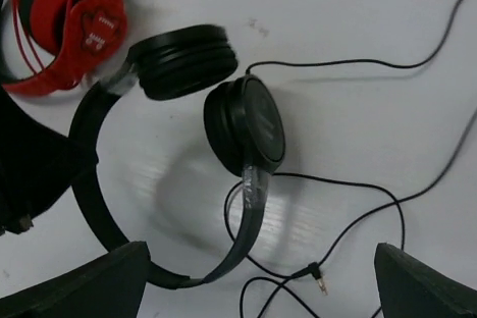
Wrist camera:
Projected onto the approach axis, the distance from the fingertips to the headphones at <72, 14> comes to 242 mm.
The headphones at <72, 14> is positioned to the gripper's left.
